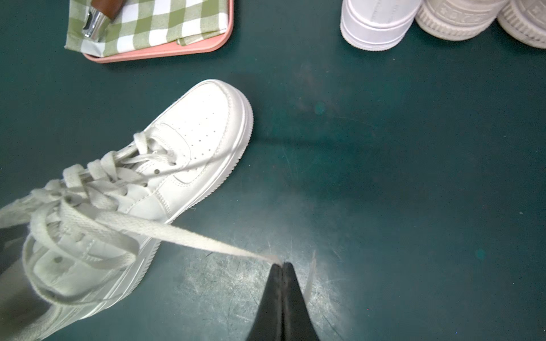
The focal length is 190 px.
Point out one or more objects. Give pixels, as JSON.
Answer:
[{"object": "lace", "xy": [188, 236]}]

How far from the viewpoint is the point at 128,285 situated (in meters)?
0.205

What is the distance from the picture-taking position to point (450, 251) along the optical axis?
19.2cm

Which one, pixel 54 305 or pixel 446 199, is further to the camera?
pixel 446 199

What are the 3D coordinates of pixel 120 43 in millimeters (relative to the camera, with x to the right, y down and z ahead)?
(-212, -159, 260)

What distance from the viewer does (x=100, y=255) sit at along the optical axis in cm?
14.7

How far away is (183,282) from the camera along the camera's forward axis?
0.227 meters

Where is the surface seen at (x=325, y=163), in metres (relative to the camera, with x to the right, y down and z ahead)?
(0.058, -0.005, 0.219)

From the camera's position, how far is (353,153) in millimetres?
216

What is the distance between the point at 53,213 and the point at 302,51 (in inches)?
10.63

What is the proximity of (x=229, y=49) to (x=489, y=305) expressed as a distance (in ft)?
1.266

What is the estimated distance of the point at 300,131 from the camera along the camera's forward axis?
0.227m

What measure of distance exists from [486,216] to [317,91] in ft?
0.693

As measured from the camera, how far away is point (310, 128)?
0.226 meters

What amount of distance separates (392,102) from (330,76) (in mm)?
76

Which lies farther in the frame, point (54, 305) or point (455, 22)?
point (455, 22)

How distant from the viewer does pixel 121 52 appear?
0.263m

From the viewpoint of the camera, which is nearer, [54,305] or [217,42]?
[54,305]
